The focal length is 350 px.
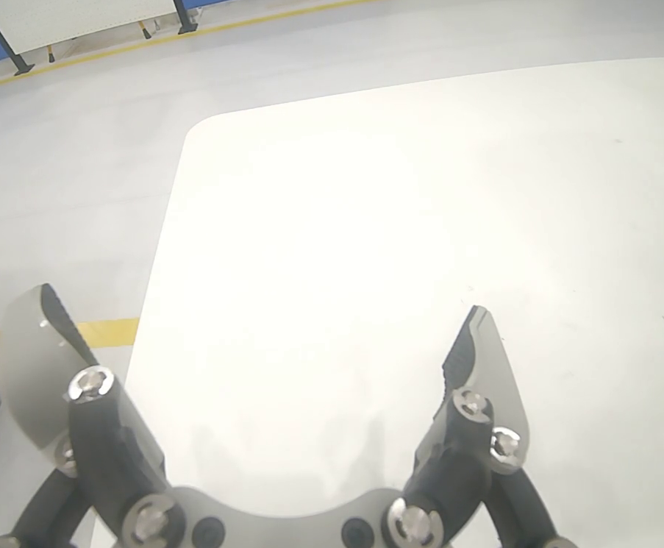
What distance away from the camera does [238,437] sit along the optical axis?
9.89 inches

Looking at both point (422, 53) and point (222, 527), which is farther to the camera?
point (422, 53)

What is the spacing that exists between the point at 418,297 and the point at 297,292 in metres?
0.11

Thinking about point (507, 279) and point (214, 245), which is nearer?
point (507, 279)

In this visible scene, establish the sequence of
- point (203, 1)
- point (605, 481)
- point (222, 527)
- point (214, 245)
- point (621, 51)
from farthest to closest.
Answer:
point (203, 1), point (621, 51), point (214, 245), point (605, 481), point (222, 527)

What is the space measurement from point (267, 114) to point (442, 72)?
5.801ft

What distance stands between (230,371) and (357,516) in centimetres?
24.0

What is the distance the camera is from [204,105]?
6.567 ft

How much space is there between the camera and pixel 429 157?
426 mm

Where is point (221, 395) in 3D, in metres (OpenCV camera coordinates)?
(-0.088, 0.097, 0.271)

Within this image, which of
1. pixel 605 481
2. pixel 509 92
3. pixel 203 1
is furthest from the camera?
pixel 203 1

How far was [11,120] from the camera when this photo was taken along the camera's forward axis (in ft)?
7.31

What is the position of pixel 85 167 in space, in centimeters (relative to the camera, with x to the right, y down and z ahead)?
(-132.5, -58.2, 175.6)

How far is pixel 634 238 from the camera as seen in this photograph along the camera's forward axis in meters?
0.34

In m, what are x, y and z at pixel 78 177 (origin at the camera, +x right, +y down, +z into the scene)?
(-1.331, -0.514, 1.706)

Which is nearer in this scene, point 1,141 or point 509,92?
point 509,92

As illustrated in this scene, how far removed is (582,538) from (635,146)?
40.7 centimetres

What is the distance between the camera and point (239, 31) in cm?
260.3

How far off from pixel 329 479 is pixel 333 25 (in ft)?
9.46

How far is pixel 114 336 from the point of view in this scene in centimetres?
112.5

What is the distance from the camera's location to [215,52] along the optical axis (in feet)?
8.03

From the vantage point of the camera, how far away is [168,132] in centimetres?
187.9
